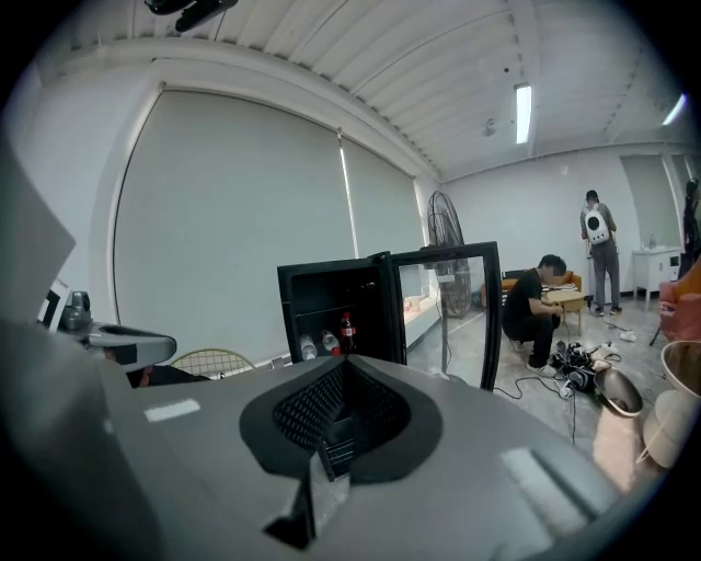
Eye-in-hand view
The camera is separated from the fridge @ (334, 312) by 85.8 centimeters.
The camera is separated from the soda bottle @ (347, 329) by 68.7 centimeters.
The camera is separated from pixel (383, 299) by 59.1 centimeters.
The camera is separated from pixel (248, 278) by 92.6 centimeters.
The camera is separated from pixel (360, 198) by 161.0 centimeters.
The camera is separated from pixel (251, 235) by 94.5 centimeters.
